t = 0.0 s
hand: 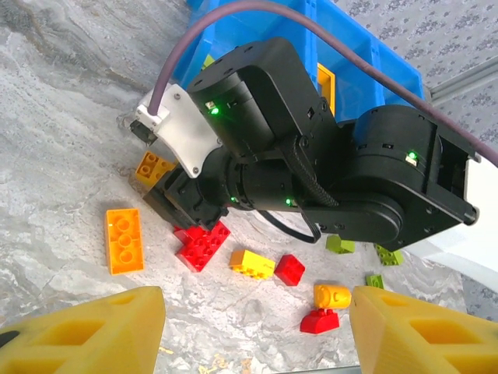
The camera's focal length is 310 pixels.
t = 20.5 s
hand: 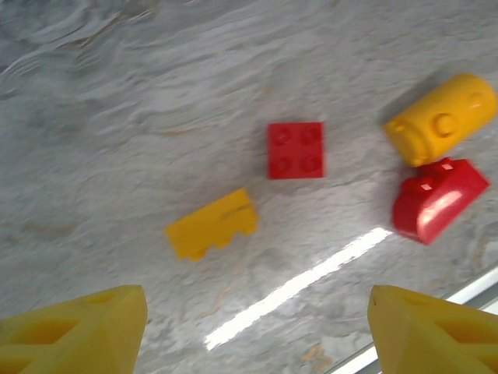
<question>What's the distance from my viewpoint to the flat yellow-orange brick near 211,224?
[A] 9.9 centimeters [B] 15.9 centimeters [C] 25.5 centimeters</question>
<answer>[B] 15.9 centimeters</answer>
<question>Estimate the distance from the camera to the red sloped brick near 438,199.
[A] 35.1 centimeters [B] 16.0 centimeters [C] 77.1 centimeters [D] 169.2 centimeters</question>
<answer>[B] 16.0 centimeters</answer>
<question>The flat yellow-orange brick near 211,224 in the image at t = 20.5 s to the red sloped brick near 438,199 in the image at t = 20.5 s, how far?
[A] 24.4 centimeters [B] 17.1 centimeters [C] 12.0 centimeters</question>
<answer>[C] 12.0 centimeters</answer>
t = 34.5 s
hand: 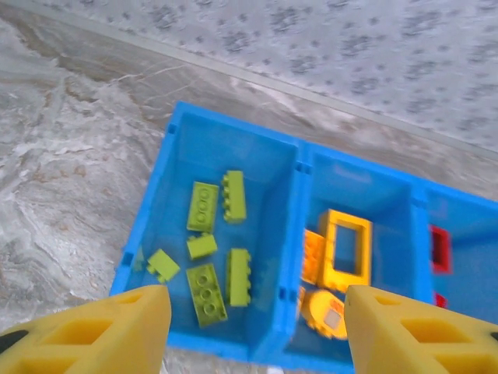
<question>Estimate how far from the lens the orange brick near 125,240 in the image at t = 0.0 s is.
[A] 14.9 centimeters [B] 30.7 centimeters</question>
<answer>[B] 30.7 centimeters</answer>
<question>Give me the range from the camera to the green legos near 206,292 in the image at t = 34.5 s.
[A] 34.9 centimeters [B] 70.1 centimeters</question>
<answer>[A] 34.9 centimeters</answer>
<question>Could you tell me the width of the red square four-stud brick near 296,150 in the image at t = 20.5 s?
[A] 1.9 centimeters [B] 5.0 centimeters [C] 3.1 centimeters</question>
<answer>[C] 3.1 centimeters</answer>
